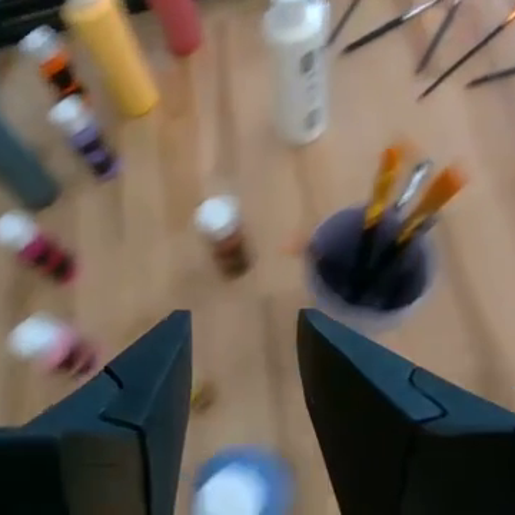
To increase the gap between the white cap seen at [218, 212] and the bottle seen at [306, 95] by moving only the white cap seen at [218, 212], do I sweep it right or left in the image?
left
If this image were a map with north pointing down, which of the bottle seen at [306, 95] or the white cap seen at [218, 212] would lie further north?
the white cap
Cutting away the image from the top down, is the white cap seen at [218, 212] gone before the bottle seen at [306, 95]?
no
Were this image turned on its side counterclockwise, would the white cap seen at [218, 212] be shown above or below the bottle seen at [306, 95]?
below
